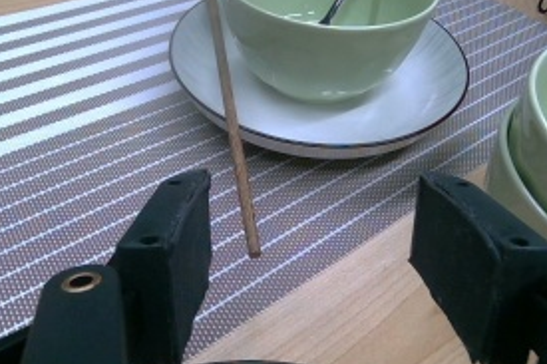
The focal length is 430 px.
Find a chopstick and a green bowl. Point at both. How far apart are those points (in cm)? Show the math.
Chopstick: pixel (237, 136), depth ≈ 19.8 cm
Green bowl: pixel (321, 62), depth ≈ 21.4 cm
Difference in the image plane ≈ 5.5 cm
Depth difference = 21.4 - 19.8 = 1.6 cm
Total distance = √(difference in the image plane² + depth difference²) = √(5.5² + 1.6²) = 5.7 cm
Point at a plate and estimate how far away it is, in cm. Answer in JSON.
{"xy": [363, 126], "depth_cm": 25.3}
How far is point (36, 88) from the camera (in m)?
0.27
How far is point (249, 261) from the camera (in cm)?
19.8
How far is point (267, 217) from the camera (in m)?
0.21
